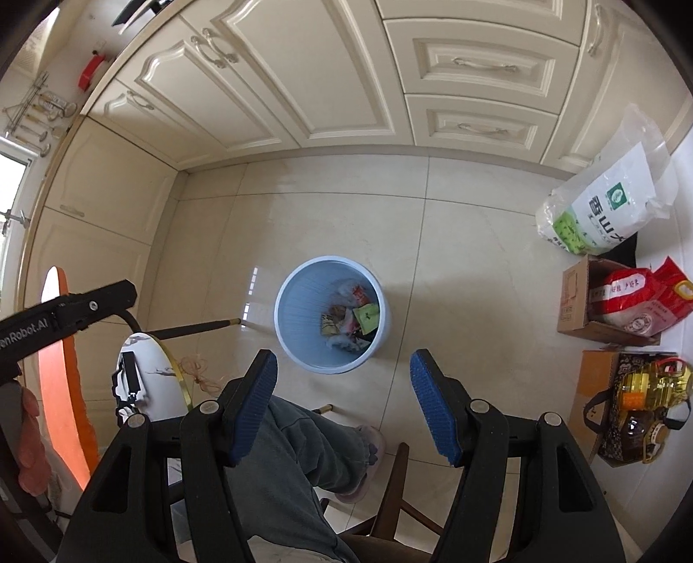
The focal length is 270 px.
**Hey, which is nearer the camera, the spot at pixel x=165, y=255 or the spot at pixel x=555, y=382? Reply in plain English.**
The spot at pixel x=555, y=382 is closer.

**Hey, which is nearer the camera, the spot at pixel x=436, y=376 or the spot at pixel x=331, y=123? Reply in plain English.**
The spot at pixel x=436, y=376 is closer.

**i need the depth for the spot at pixel x=202, y=129
Reply in plain English.**
It's about 78.2 centimetres away.

**What's the camera depth reading for the spot at pixel x=403, y=336? Reply in plain English.**
It's 71.6 centimetres away.

**What distance is the spot at pixel x=413, y=320 from the camera at? Reply in plain English.**
The spot at pixel x=413, y=320 sits about 71.5 centimetres away.

